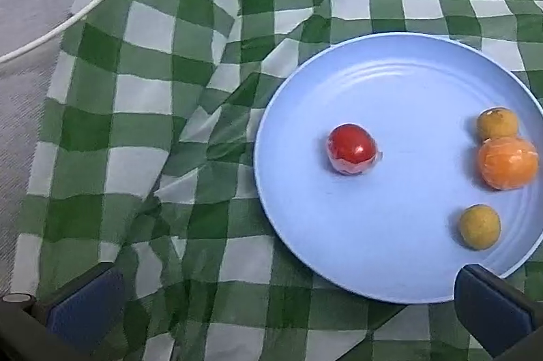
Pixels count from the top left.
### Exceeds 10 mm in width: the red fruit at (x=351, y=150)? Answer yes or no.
yes

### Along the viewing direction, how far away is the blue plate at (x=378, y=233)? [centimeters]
around 30.8 cm

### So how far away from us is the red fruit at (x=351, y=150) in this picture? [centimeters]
around 31.7 cm

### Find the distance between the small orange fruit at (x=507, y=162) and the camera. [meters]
around 0.299 m

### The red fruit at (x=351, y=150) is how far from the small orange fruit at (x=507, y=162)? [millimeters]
around 100 mm

